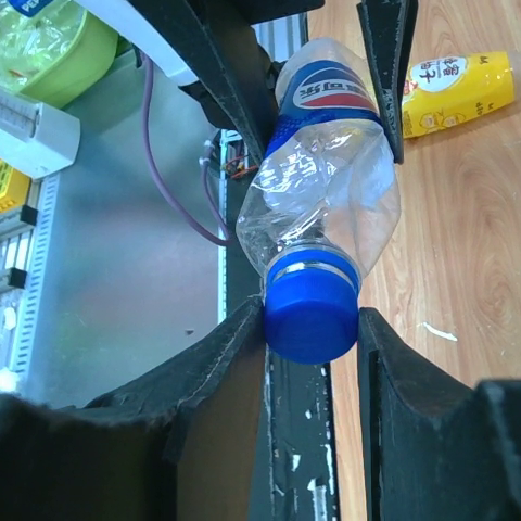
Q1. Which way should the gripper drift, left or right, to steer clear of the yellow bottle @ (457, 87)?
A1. left

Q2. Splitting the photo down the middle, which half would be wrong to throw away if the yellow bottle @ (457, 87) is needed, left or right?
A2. right

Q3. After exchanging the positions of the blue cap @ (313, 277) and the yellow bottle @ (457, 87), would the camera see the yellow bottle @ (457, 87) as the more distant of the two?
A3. no

